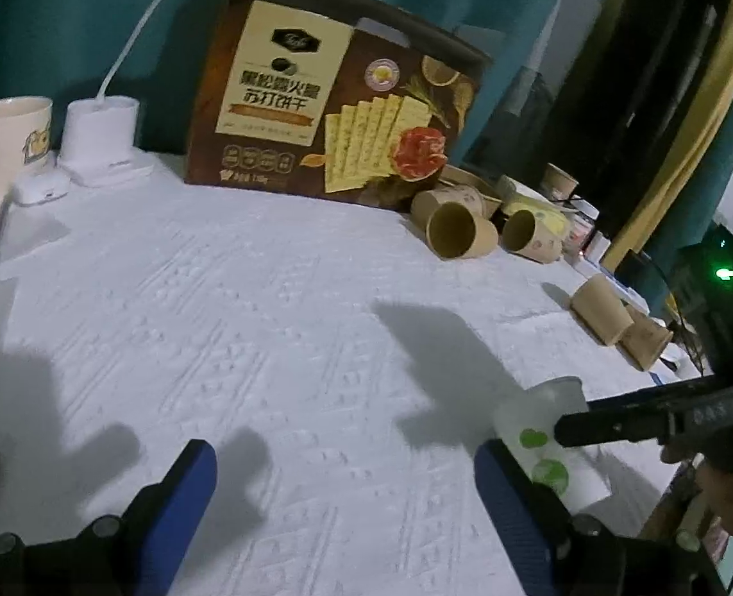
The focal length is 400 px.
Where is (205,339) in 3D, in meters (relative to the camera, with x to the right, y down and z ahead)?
(-0.101, 0.025, 0.233)

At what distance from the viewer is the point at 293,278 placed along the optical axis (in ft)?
1.06

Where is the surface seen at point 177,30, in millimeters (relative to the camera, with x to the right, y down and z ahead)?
(-223, -340, 364)

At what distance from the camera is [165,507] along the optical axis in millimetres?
74

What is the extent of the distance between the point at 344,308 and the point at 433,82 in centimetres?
31.1

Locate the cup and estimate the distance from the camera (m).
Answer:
(544, 447), 0.233 m

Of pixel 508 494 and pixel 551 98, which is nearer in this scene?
pixel 508 494

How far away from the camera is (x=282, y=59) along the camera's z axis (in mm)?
344

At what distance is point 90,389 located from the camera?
0.555 ft

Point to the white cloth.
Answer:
(283,319)

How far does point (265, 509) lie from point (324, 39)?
1.352 ft

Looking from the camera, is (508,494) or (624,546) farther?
(508,494)

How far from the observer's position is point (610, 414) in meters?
0.18

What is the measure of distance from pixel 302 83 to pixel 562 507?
420 mm

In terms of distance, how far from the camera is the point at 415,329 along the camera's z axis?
0.33m

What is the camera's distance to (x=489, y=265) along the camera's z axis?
20.34 inches

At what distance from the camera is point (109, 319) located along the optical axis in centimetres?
21.0

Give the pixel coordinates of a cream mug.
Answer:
(6,148)

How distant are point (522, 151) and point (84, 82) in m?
1.36

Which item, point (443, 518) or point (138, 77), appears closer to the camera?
point (443, 518)
